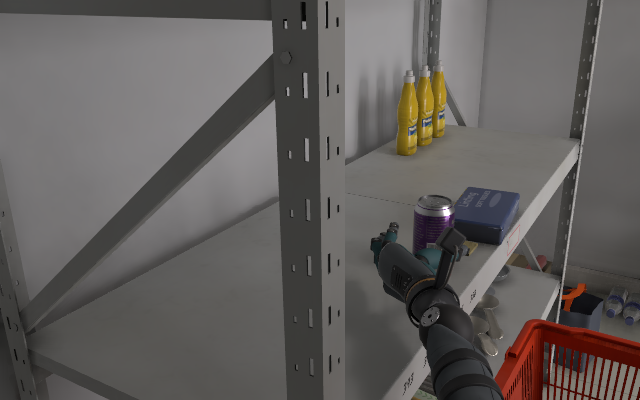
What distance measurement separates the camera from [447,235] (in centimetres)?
68.2

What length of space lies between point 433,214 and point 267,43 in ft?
1.82

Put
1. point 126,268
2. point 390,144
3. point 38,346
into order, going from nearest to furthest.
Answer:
point 38,346 → point 126,268 → point 390,144

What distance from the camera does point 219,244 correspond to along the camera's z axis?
3.654 ft

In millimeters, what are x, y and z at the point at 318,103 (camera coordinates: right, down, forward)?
(-1, -72, 451)

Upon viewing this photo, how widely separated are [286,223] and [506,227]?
2.363ft

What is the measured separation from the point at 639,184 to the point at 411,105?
1.36 metres

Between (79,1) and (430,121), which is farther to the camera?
(430,121)

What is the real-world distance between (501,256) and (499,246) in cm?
3.5

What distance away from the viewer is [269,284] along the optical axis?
0.97m

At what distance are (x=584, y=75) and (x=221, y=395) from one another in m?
1.46

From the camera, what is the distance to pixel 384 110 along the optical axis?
1.84 metres

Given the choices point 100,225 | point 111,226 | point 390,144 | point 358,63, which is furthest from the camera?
point 390,144

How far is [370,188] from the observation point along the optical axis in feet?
4.58

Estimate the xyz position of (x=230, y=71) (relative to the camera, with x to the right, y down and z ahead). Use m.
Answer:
(-0.176, -0.252, 1.189)

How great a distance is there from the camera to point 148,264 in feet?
3.56

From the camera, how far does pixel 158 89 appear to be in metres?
1.03

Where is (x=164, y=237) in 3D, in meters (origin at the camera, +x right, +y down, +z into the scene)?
(-0.285, 0.069, 1.107)

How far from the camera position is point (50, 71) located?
854 millimetres

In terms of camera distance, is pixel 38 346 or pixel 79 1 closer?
pixel 79 1

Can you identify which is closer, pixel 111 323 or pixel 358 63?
pixel 111 323

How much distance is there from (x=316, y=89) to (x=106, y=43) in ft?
1.97

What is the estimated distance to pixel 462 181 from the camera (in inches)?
56.42
